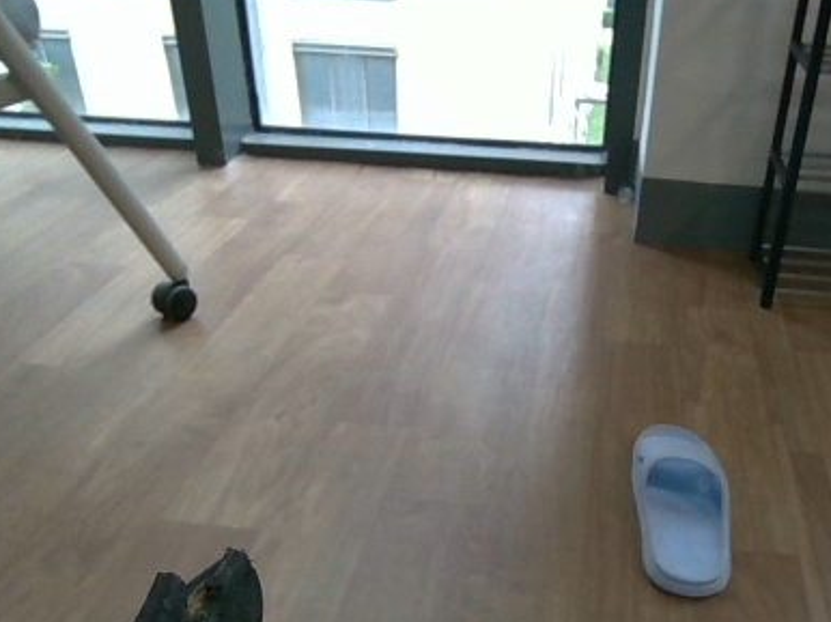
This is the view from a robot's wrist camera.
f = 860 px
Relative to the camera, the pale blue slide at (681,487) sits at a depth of 88.4 cm.
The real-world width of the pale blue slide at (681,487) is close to 9.0 cm.
